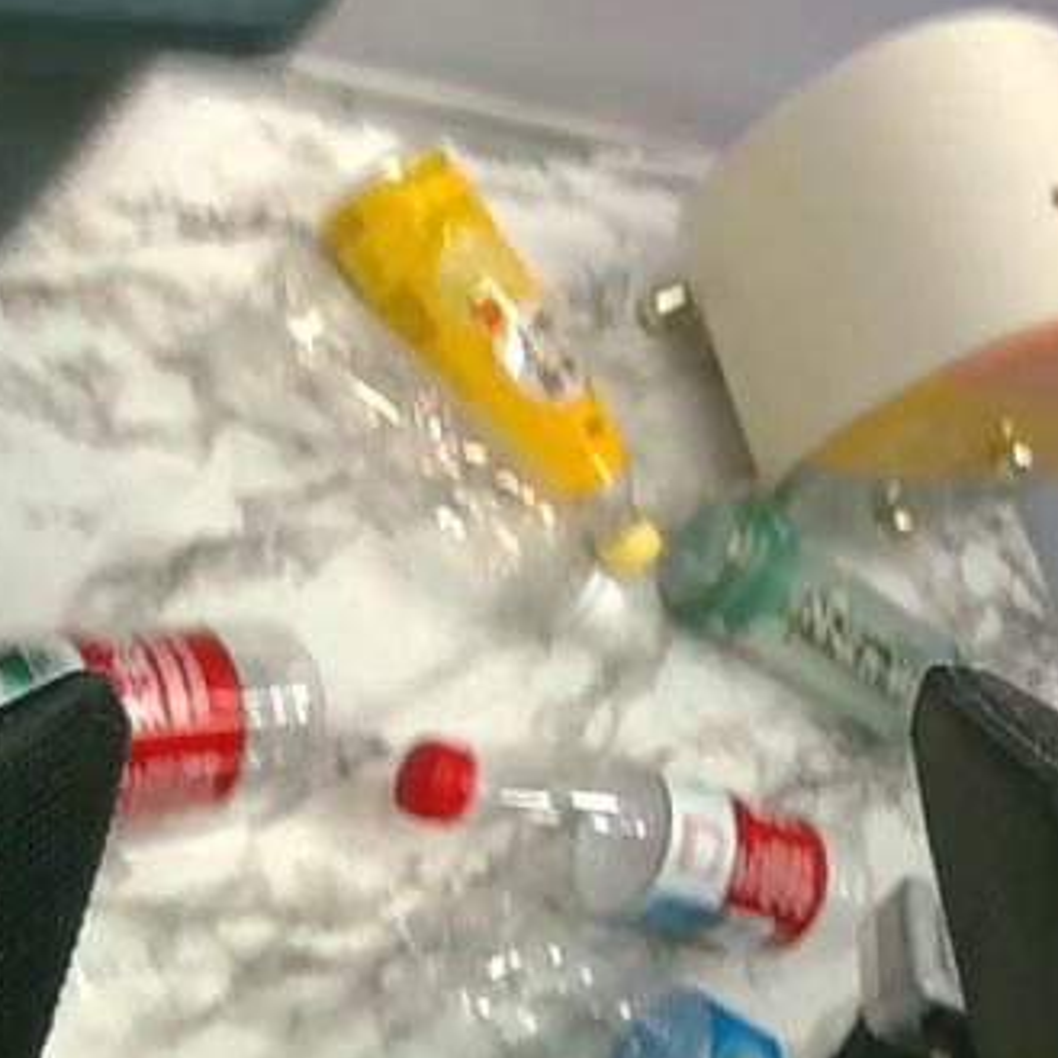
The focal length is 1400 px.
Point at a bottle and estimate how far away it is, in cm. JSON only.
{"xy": [705, 866], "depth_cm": 56.3}
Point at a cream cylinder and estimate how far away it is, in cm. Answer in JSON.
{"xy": [963, 310], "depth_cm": 61.3}
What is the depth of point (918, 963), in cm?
36.8
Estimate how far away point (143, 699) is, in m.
0.44
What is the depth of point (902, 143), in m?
0.64
